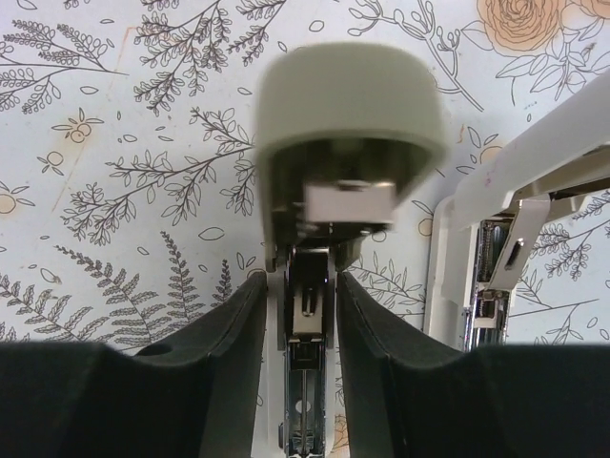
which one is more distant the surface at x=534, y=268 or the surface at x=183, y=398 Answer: the surface at x=534, y=268
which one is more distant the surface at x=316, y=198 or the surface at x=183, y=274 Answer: the surface at x=183, y=274
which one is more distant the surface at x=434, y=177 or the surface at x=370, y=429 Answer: the surface at x=434, y=177
